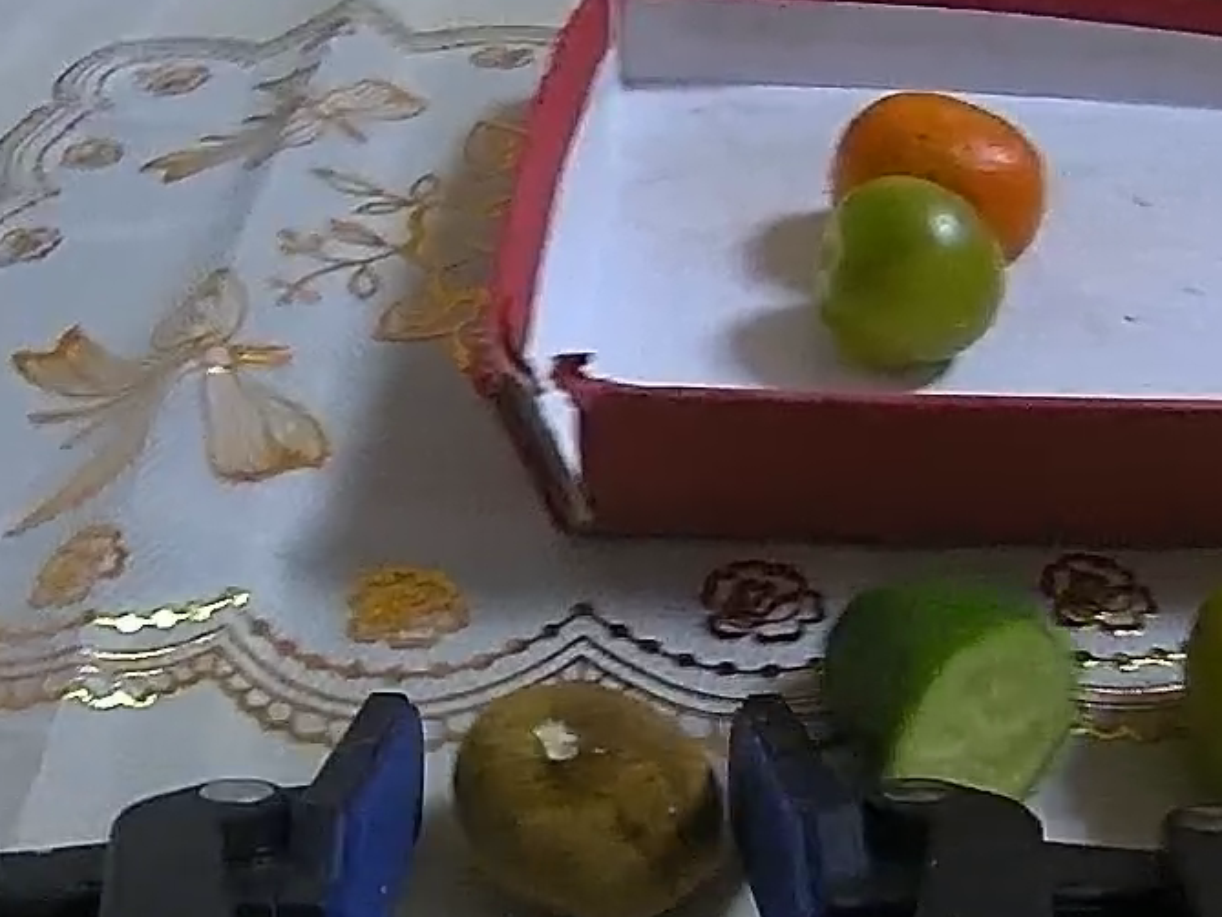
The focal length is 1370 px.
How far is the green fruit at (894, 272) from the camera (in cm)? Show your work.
Actual span ≈ 3.3 cm
Edge pixels: (821, 264), (1001, 284)
Span in the image = √((1001 - 821)² + (284 - 264)²) = 181 px
Depth = focal length × actual span / span in the image = 1370 × 3.3 / 181 = 25.0 cm
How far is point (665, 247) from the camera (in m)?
0.28
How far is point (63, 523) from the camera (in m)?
0.22
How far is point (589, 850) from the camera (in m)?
0.14
